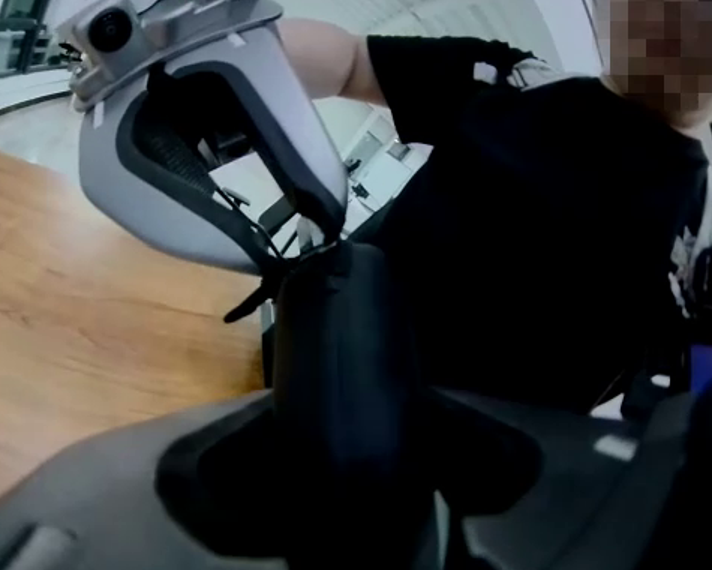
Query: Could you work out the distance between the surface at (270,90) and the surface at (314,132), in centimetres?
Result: ~2.6 centimetres
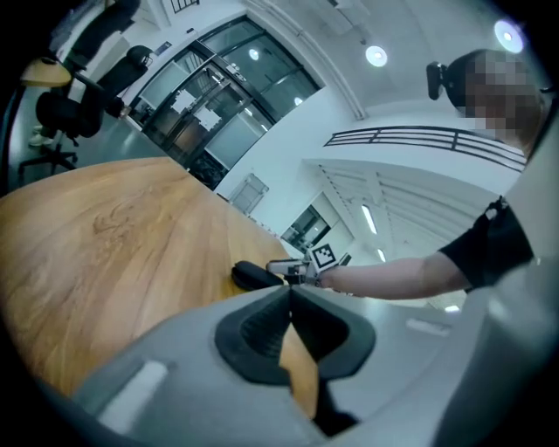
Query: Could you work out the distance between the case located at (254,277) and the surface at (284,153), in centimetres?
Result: ~323.7 centimetres
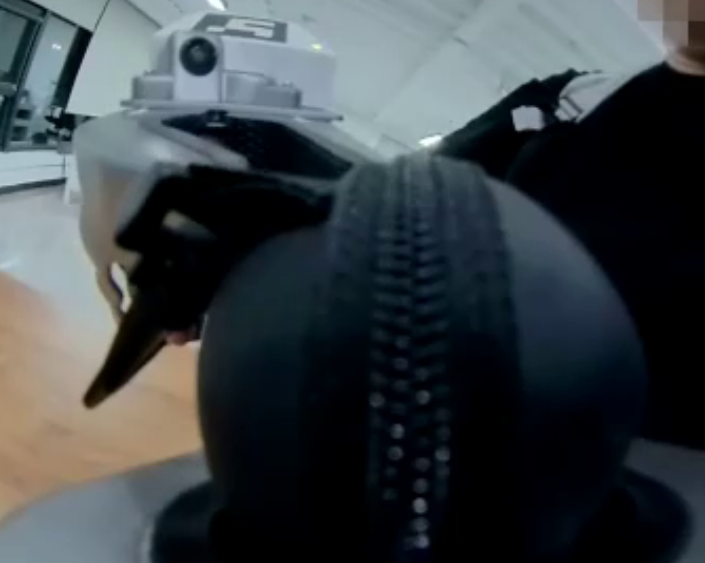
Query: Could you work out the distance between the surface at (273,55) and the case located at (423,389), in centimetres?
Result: ~15.2 centimetres
